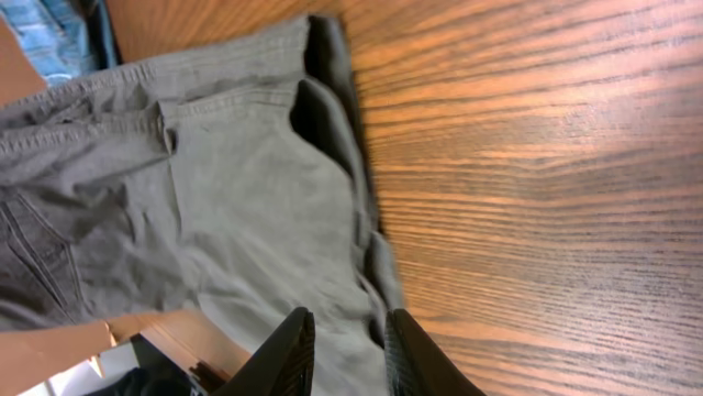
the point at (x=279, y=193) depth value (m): 0.285
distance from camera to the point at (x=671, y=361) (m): 0.143
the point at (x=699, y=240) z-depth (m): 0.128
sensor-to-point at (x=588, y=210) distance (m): 0.149
